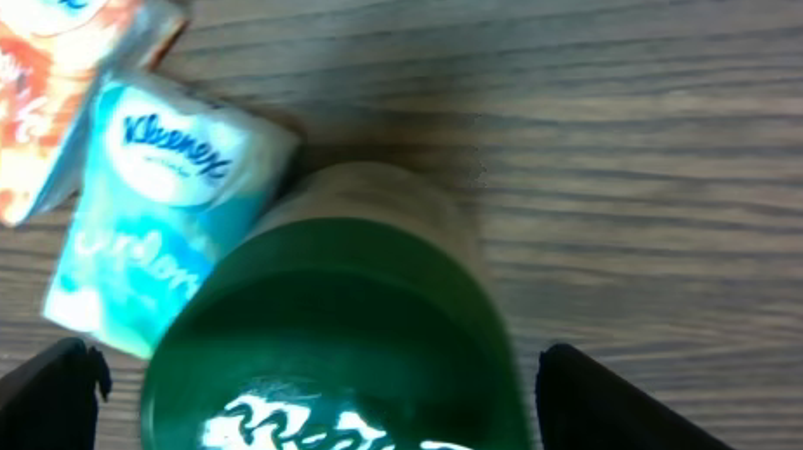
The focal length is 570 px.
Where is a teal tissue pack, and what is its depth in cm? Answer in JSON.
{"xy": [186, 164], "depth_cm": 14.2}
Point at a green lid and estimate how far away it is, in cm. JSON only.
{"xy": [329, 374], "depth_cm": 8.5}
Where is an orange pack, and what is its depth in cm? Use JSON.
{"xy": [54, 19], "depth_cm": 13.9}
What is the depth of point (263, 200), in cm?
14.9
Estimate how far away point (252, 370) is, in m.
0.085
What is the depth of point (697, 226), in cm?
15.8
